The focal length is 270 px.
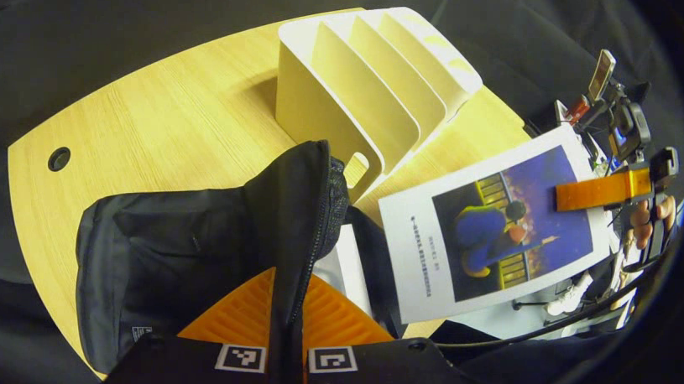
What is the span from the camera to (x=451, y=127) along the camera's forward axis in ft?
1.79

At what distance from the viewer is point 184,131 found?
35.2 centimetres

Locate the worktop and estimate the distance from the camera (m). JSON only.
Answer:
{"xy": [152, 116], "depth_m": 0.341}

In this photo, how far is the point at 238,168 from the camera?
0.36 metres

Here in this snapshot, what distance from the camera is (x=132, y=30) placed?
26.2 centimetres

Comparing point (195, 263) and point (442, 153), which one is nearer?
point (195, 263)

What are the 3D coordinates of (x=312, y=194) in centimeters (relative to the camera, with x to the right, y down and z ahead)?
(-1.5, 0.1, 13.7)

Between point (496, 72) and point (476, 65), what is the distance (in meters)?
0.15

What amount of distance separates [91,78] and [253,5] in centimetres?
36.8

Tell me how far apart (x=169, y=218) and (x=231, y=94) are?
0.27 m

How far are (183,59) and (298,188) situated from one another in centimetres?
47.5

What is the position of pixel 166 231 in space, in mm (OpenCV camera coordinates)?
(-201, 58, 263)

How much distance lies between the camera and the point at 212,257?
0.27 m

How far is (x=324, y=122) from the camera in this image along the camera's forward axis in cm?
31.0

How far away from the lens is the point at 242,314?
93 millimetres

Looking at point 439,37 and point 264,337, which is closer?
point 264,337

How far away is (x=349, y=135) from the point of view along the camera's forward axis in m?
0.29
